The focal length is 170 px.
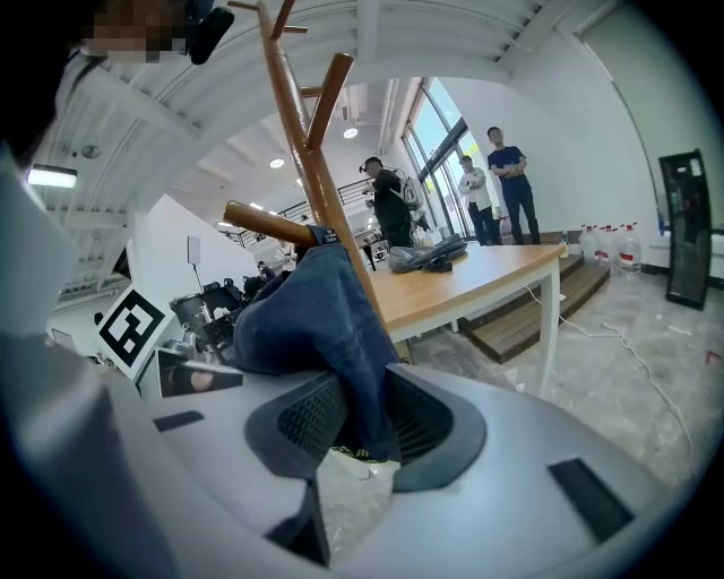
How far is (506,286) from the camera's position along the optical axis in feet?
1.212

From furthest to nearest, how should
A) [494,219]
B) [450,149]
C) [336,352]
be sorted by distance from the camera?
[450,149] → [494,219] → [336,352]

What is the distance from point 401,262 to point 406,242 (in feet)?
3.494

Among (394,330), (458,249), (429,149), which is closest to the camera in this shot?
(394,330)

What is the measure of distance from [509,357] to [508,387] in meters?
0.226

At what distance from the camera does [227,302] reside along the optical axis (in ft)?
9.208

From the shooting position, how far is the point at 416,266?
0.802 m

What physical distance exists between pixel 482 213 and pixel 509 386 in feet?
8.418

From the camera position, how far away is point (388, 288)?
648 millimetres

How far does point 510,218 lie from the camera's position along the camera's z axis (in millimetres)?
1790

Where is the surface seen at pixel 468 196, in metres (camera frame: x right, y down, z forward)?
(1.672, -1.440, 2.307)

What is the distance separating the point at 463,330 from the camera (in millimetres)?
1391

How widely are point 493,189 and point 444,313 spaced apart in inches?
136.27

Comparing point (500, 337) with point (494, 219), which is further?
point (494, 219)

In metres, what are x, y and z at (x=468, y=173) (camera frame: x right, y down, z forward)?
(1.642, -1.771, 2.158)

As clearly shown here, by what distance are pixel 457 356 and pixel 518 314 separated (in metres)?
0.621

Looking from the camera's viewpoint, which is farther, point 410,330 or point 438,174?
point 438,174

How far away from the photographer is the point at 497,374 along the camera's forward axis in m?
0.860

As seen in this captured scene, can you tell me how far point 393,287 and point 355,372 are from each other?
1.837ft

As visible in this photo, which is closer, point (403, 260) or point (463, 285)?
point (463, 285)

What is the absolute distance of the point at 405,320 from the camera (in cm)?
38.3

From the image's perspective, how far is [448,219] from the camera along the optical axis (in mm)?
4816

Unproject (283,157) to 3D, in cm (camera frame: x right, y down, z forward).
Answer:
(-254.8, -403.9, 433.9)
